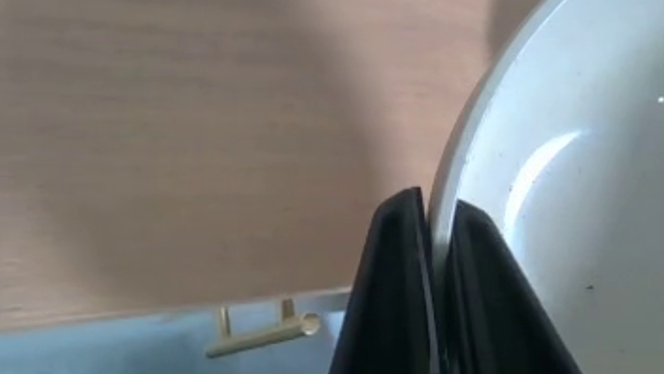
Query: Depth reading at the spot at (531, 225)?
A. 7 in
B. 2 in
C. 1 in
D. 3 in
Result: A
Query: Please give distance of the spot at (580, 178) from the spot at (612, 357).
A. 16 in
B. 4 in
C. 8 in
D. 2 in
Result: D
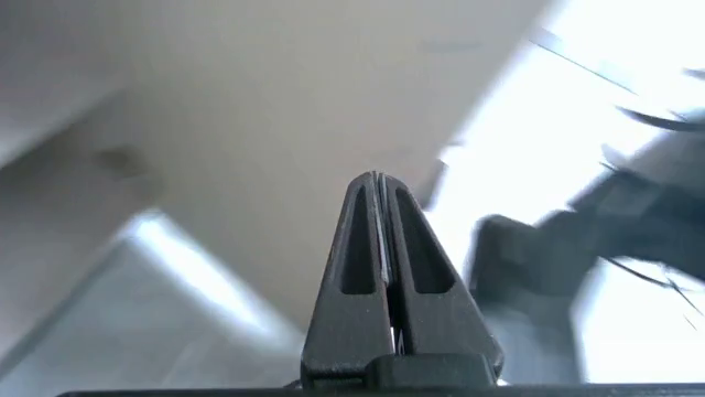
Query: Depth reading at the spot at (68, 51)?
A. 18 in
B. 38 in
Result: A
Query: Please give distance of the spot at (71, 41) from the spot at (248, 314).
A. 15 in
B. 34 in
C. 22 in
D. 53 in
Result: C
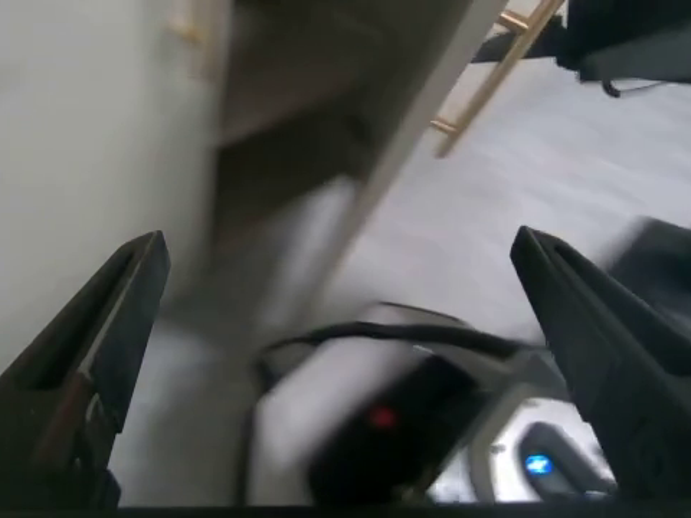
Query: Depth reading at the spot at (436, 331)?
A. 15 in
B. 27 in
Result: B
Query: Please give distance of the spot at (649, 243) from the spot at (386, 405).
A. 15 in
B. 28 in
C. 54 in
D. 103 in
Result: A
